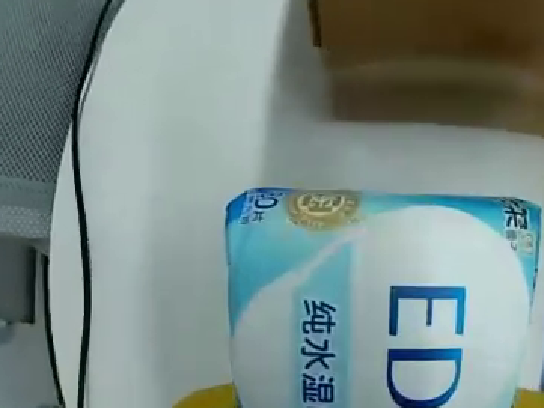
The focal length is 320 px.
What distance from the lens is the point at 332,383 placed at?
0.206ft

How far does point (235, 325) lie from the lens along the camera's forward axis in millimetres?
72

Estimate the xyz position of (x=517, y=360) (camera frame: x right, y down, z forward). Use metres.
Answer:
(0.057, 0.037, 0.052)

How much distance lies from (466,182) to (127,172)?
16.8 centimetres

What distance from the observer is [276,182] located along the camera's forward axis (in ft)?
0.446

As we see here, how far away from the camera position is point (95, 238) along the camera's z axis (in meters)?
0.164

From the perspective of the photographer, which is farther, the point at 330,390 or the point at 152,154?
the point at 152,154

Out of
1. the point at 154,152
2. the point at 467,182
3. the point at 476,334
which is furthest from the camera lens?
the point at 154,152

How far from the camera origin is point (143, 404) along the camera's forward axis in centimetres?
13.8

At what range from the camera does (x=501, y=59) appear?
69 millimetres

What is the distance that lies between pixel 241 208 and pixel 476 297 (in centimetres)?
6.1

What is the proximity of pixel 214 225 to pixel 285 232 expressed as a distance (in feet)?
0.239

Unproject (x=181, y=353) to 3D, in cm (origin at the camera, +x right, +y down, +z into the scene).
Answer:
(-4.7, 6.7, 13.5)

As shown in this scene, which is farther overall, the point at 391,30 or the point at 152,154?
the point at 152,154

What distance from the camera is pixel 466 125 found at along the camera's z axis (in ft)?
0.381

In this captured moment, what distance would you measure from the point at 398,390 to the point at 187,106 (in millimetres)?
157

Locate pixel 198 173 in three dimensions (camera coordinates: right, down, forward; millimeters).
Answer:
(-36, -15, 149)

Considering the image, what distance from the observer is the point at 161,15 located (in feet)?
0.622

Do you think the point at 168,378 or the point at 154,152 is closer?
the point at 168,378

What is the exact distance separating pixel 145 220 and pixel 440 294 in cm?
13.9

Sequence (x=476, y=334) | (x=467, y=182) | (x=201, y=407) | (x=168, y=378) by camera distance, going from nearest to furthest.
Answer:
(x=476, y=334) < (x=201, y=407) < (x=467, y=182) < (x=168, y=378)

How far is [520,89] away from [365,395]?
0.108m

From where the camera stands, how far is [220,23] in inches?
6.65
